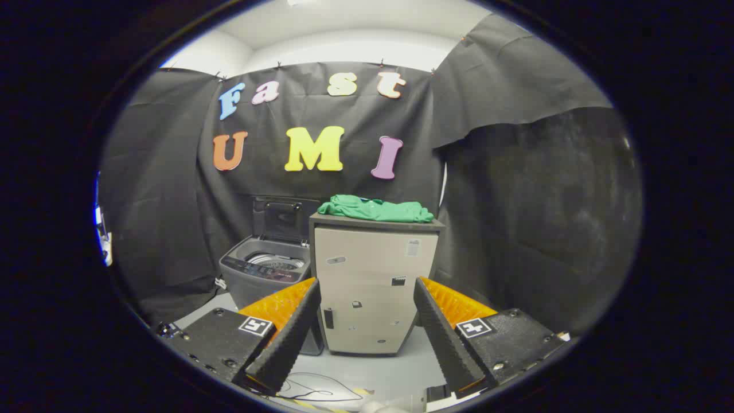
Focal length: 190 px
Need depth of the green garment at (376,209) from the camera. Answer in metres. 0.581 metres
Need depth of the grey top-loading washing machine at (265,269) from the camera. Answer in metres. 0.556 metres
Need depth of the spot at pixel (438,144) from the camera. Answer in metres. 0.988 metres
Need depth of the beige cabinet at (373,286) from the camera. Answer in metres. 0.555 metres
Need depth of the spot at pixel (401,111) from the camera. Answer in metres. 1.024 metres
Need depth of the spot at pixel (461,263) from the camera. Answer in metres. 0.898 metres
